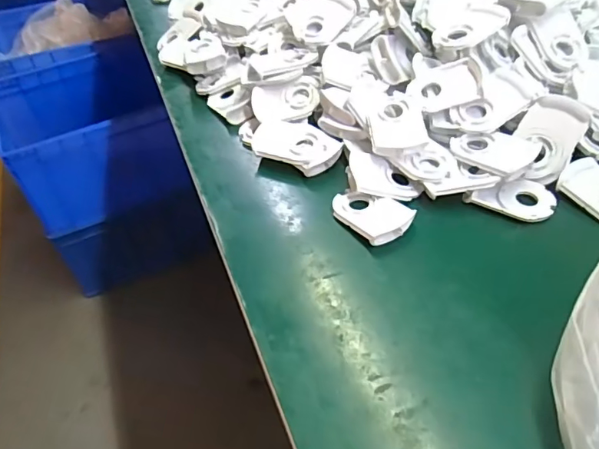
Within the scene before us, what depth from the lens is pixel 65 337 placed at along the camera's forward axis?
56.98 inches

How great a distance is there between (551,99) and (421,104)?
5.06 inches

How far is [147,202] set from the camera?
56.83 inches

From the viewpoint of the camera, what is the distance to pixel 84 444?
4.129 ft

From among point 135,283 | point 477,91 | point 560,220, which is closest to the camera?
point 560,220

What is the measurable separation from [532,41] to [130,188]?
1.108 m

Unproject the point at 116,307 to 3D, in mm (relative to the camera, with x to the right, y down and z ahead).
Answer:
(-601, 271, 1513)

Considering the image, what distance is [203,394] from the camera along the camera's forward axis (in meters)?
1.469

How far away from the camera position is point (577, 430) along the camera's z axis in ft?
1.029

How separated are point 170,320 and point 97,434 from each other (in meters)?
0.398

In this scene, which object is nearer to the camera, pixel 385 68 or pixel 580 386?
pixel 580 386

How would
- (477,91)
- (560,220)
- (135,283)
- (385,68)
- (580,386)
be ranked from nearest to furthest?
(580,386)
(560,220)
(477,91)
(385,68)
(135,283)

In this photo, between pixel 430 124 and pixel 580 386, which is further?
pixel 430 124

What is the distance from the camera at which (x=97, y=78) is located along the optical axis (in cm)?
156.9

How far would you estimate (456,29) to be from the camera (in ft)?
1.973

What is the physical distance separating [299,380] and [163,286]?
4.072 feet

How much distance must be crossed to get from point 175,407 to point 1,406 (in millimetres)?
490

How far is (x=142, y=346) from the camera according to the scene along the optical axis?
4.942 feet

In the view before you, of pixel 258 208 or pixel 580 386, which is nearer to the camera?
pixel 580 386

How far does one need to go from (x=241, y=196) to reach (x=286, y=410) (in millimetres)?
260

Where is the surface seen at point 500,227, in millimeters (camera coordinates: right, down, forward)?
(201, 5, 500)

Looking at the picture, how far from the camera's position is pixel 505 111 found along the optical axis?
546 millimetres

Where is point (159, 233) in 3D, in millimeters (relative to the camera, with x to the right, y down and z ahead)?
(-448, 31, 1499)
